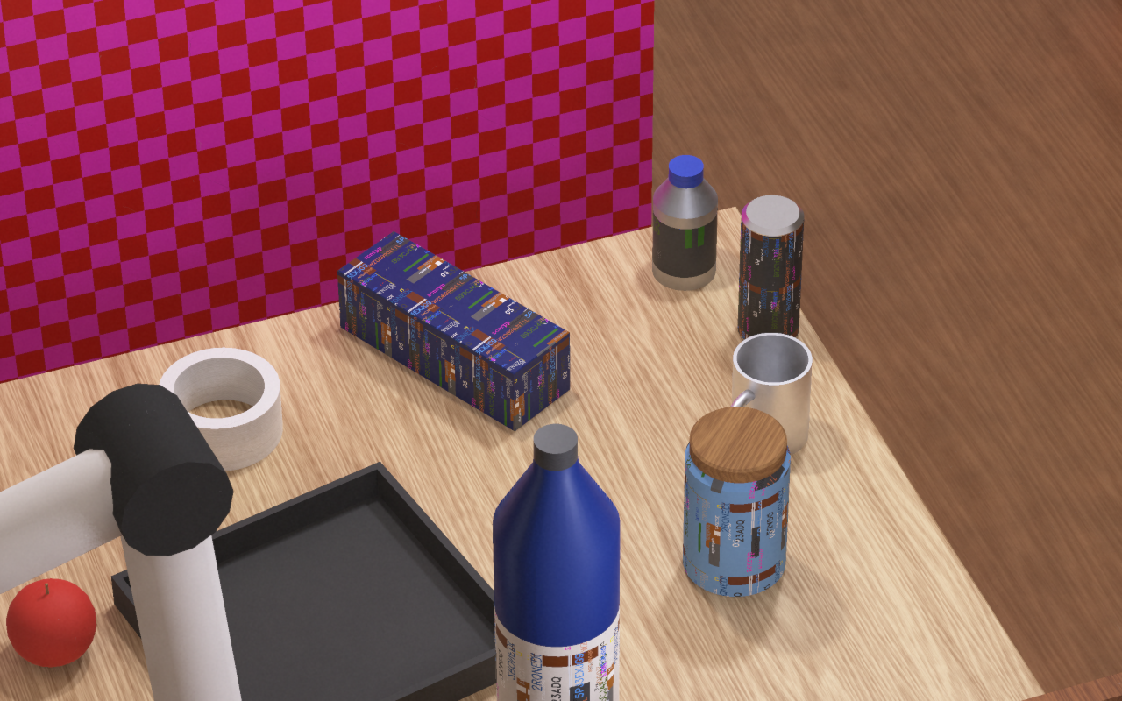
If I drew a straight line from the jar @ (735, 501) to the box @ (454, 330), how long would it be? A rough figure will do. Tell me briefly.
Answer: It's about 0.3 metres.
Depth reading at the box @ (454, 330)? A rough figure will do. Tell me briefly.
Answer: 3.3 metres or so.
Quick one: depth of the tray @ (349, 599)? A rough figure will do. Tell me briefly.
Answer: The camera is 3.2 metres from the tray @ (349, 599).
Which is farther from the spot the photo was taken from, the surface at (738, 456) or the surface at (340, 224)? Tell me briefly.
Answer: The surface at (340, 224).
